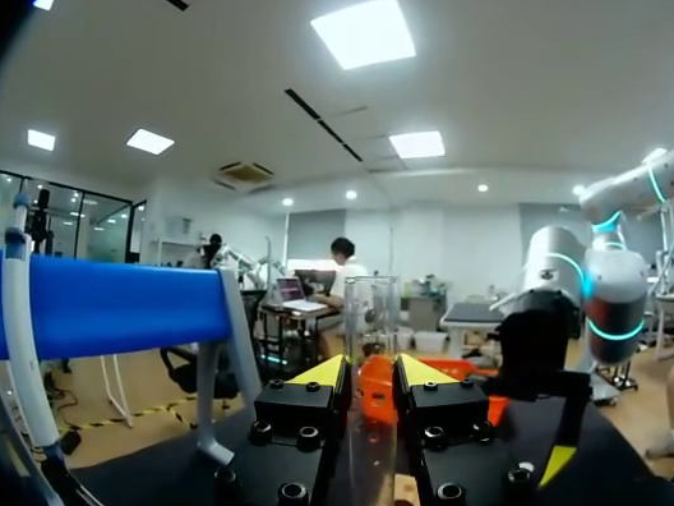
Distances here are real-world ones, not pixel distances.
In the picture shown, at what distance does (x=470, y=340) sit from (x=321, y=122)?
3.489 meters

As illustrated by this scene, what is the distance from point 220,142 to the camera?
3.076 metres

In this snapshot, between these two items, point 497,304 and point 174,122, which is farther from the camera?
point 174,122

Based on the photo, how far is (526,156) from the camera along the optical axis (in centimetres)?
279.6

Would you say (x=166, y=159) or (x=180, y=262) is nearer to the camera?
(x=166, y=159)

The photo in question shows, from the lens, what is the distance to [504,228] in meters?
4.488

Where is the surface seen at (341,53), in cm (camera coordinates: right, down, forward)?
(-1.5, -143.7, 156.9)

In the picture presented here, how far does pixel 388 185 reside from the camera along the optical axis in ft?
14.406

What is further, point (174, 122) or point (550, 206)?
point (550, 206)

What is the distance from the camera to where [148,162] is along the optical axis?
3395 millimetres

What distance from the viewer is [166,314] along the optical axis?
0.635 ft

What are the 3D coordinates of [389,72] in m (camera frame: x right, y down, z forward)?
(0.387, -1.482, 1.832)

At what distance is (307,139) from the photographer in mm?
3105

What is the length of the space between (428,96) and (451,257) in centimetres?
343.7

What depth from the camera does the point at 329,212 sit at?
5986 millimetres

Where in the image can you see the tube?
[372, 321]

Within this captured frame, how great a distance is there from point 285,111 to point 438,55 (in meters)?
1.600

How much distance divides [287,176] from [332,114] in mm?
1979
